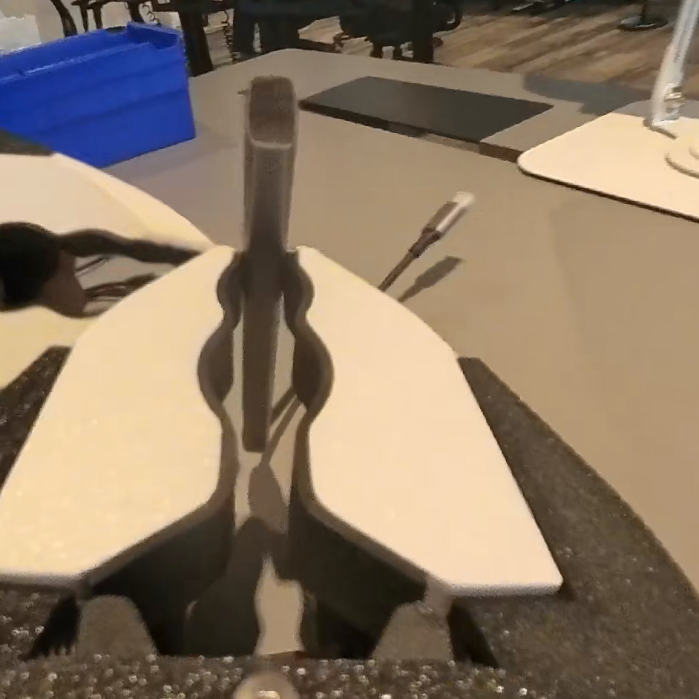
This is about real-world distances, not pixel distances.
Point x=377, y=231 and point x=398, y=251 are 3.1 cm apart.
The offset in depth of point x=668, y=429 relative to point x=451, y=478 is 16.3 cm.
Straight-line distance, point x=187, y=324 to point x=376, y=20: 298.5 cm.
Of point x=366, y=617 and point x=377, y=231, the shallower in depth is point x=366, y=617.
